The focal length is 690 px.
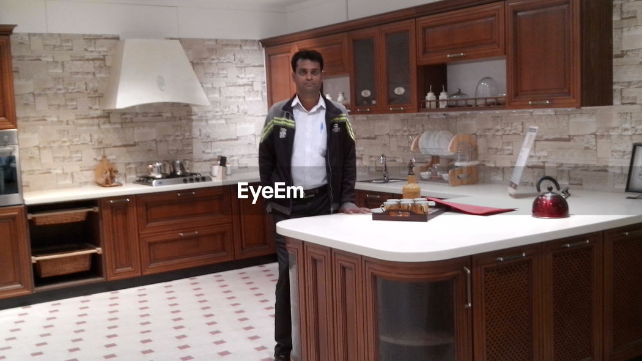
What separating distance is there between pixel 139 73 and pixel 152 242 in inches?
58.8

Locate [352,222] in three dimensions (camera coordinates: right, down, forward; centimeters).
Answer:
(16, 21, 342)

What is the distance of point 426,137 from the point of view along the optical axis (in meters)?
5.61

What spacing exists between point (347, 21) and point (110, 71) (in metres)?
2.21

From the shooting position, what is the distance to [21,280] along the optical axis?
5.50 meters

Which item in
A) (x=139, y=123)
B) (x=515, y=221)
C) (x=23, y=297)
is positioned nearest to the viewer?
(x=515, y=221)

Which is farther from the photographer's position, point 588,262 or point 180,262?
point 180,262

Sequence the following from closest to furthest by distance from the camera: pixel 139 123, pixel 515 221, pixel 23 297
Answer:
pixel 515 221 < pixel 23 297 < pixel 139 123

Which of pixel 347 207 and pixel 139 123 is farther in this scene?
pixel 139 123

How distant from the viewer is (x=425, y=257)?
2664 mm

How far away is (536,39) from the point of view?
435 centimetres

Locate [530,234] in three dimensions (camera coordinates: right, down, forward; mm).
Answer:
(919, 235, 2997)

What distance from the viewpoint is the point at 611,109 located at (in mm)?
4311

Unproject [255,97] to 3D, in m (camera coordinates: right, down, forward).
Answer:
(-0.69, -0.87, 7.30)

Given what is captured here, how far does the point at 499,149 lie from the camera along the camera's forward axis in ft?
17.0

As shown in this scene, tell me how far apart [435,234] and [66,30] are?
448 centimetres

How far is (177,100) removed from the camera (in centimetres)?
625

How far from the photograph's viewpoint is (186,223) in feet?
20.4

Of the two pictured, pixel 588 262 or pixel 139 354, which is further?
pixel 139 354

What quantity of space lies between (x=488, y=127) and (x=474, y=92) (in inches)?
11.5

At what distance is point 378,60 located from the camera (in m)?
5.69

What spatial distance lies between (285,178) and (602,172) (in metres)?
2.12

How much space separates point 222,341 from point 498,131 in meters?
2.53
